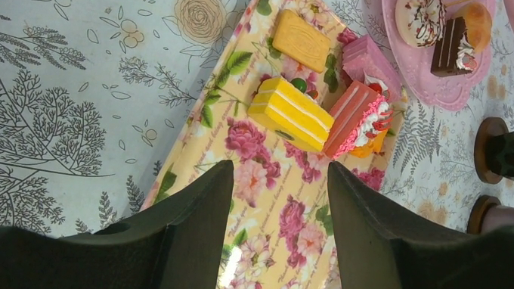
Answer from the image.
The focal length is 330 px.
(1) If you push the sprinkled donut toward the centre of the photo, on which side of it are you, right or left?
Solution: right
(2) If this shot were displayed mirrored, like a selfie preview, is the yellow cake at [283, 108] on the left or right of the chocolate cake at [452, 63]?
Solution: right
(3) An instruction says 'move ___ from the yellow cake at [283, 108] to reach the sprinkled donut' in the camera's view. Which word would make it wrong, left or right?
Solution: left
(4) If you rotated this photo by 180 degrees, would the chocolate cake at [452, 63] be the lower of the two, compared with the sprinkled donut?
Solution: no
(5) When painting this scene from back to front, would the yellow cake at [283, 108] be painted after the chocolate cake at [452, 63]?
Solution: yes
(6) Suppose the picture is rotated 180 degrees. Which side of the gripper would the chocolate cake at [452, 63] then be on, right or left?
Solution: left
